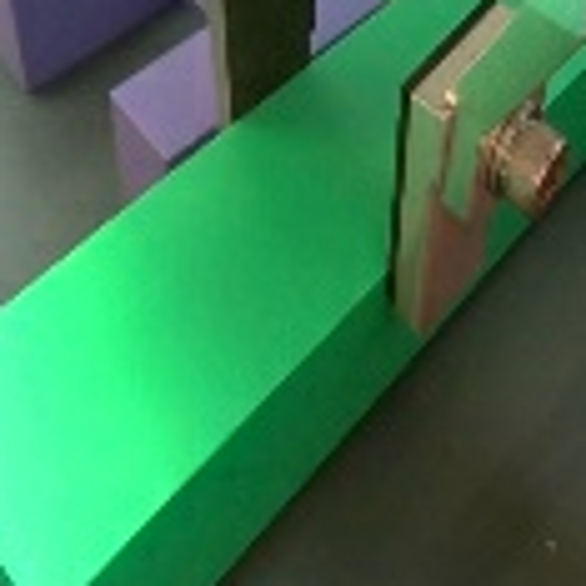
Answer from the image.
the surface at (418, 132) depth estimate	12cm.
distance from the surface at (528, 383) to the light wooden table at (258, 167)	Not in view.
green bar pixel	(257, 338)
